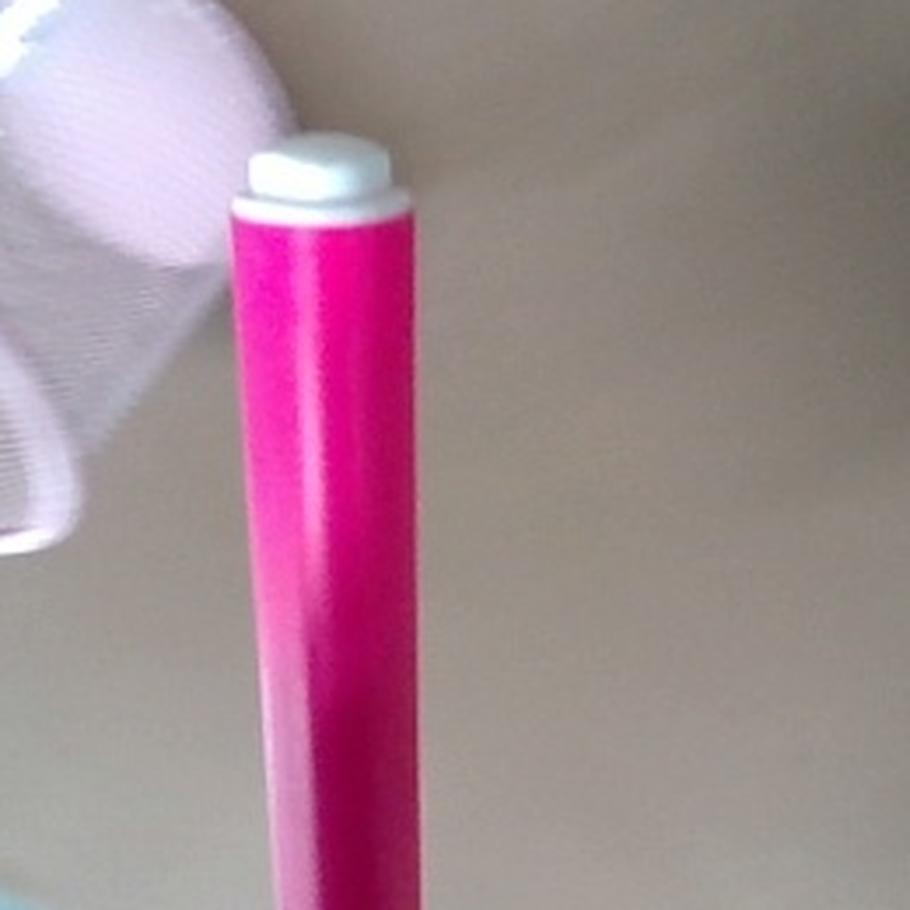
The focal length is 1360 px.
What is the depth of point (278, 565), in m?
0.12
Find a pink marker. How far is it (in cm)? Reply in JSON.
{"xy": [320, 222], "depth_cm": 10.5}
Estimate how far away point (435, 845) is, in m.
0.54
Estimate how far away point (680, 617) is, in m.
0.36
